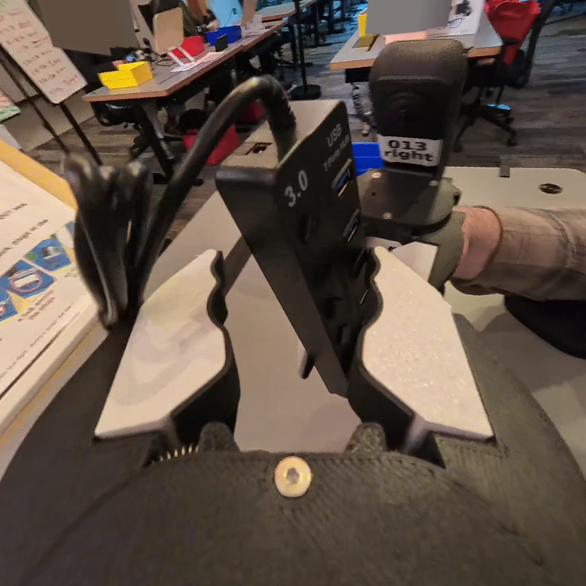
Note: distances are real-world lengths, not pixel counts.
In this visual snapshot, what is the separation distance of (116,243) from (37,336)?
24.3cm

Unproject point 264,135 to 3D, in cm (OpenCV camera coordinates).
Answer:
(-0.8, -4.8, 8.5)

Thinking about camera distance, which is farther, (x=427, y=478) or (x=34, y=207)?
(x=34, y=207)

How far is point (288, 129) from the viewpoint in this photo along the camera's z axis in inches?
3.28

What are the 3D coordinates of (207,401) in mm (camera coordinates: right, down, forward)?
(-19, 24, 69)

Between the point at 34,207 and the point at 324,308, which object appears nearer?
the point at 324,308

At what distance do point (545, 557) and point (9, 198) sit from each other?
1.288 ft

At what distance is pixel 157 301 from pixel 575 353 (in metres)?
0.448

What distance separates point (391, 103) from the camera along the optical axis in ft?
0.495

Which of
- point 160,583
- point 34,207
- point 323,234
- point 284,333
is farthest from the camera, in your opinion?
point 284,333

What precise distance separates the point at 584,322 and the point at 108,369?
1.559 feet

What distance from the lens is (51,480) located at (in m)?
0.055

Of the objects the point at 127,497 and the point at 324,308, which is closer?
the point at 127,497

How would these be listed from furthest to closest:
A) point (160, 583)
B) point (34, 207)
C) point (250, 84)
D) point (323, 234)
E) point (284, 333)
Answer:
point (284, 333), point (34, 207), point (323, 234), point (250, 84), point (160, 583)

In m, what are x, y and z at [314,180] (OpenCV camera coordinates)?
(0.007, -0.036, 0.088)

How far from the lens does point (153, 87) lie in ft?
6.132

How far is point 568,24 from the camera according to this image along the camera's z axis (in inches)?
144.21

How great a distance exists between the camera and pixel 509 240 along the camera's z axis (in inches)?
9.34

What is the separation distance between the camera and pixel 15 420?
0.226m

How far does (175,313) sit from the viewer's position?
0.090 metres

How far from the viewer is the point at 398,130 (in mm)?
169

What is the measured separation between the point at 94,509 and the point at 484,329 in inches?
16.93
